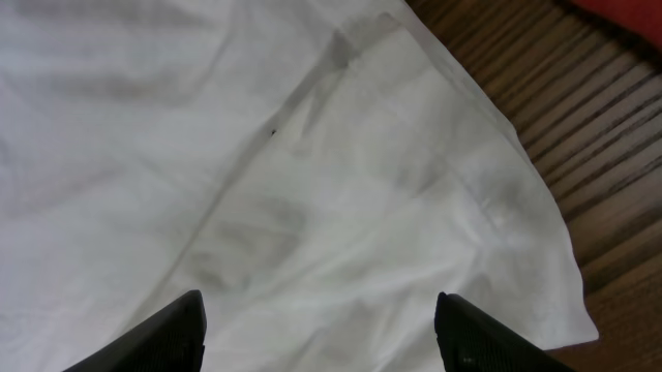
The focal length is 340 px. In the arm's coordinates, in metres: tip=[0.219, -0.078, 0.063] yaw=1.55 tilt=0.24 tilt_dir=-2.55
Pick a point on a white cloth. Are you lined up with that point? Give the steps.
White cloth: pixel (323, 221)
Going straight down, the gripper lands at: (349, 220)
Gap right in the picture ≈ -0.014 m
Gap up in the picture ≈ -0.001 m
Picture right, in the arm's axes = (cos(yaw), sin(yaw)) = (cos(1.55), sin(1.55)) = (0.021, 1.000)
Picture up, in the arm's axes = (-sin(yaw), cos(yaw)) = (-1.000, 0.021)
Move = gap right × picture right + gap up × picture up = -0.014 × (0.021, 1.000) + (-0.001) × (-1.000, 0.021) = (0.001, -0.014) m
Goal = tip + move = (0.219, -0.078) + (0.001, -0.014) = (0.220, -0.092) m
Distance to move = √(0.001² + (-0.014)²) = 0.014 m
Lined up (within 0.02 m)? 0.014 < 0.02, so yes
